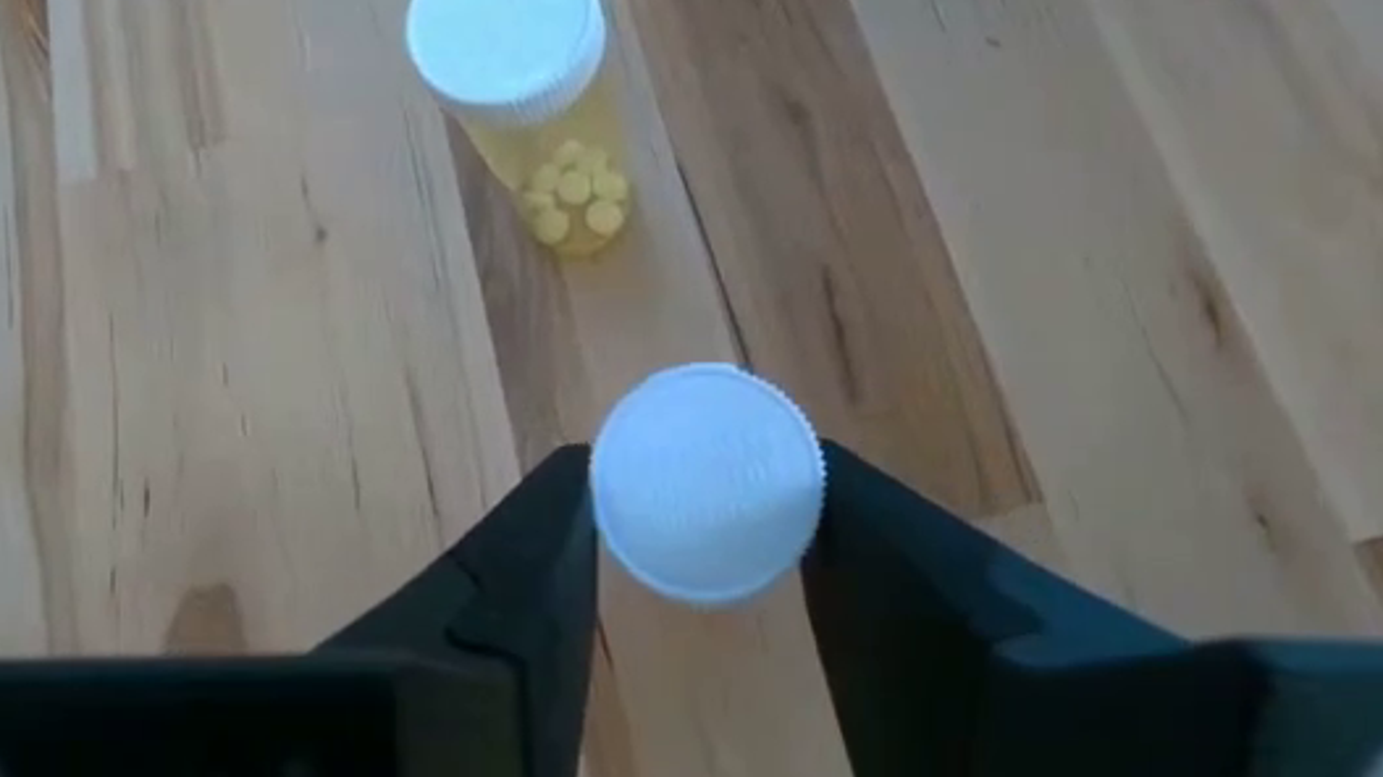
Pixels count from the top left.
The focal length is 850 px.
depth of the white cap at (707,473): 93 millimetres
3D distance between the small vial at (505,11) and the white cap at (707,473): 66 millimetres
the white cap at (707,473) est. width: 26 millimetres
